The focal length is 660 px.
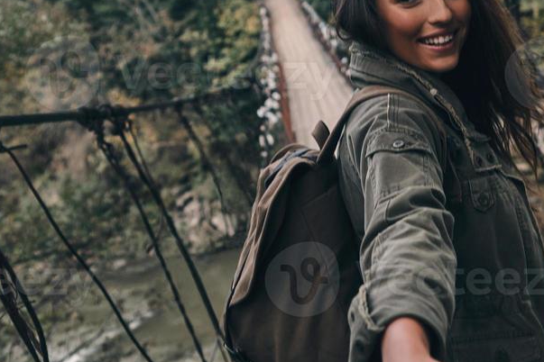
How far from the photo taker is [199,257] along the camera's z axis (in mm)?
12669

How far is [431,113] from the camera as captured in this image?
3.20 feet

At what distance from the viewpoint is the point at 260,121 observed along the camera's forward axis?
8.70 m

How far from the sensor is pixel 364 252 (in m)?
0.81

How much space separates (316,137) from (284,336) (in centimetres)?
31

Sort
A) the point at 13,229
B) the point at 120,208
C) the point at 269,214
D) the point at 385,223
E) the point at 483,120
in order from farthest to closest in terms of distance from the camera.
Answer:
the point at 120,208, the point at 13,229, the point at 483,120, the point at 269,214, the point at 385,223

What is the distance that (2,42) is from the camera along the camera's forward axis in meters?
10.6

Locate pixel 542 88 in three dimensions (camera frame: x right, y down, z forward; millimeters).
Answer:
(706, -238, 1628)

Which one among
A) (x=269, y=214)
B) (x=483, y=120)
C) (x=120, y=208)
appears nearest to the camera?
(x=269, y=214)

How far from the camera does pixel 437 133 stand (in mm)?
975

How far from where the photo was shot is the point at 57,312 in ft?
28.8

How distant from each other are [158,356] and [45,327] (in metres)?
1.82

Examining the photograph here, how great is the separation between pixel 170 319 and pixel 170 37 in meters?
8.72

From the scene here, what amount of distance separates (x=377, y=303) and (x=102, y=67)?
696 inches

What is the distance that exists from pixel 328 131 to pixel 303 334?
1.07ft

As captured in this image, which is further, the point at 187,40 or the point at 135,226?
the point at 187,40

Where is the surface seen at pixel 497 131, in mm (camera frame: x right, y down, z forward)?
(451, -99, 1269)

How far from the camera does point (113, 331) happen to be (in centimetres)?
1092

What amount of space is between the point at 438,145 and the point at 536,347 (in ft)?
1.20

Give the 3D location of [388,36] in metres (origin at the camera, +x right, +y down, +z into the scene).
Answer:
(0.20, -0.24, 1.08)

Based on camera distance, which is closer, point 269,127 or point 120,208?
point 269,127

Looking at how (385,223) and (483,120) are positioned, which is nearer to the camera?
(385,223)

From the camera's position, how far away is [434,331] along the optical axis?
0.67 m
